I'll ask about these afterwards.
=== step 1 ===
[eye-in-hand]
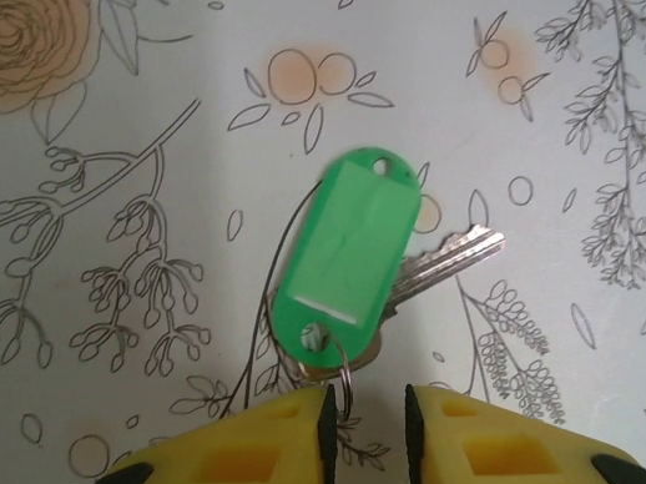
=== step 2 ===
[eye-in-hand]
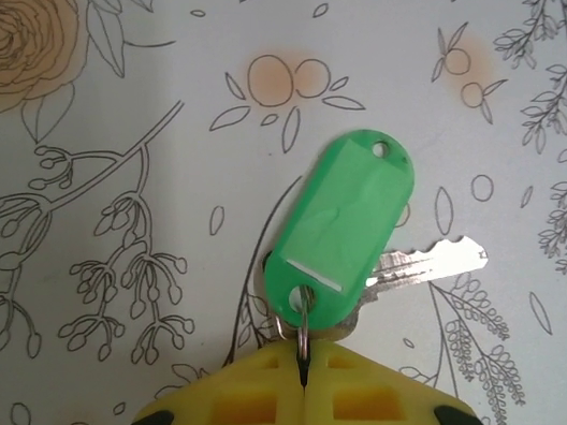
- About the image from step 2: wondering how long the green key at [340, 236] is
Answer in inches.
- The true length of the green key at [340, 236], not its pixel size, is 1.9 inches.
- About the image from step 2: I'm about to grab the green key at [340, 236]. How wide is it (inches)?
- Width-wise, the green key at [340, 236] comes in at 0.9 inches.
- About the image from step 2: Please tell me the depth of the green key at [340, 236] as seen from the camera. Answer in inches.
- Measured from the camera, the green key at [340, 236] is 3.7 inches away.
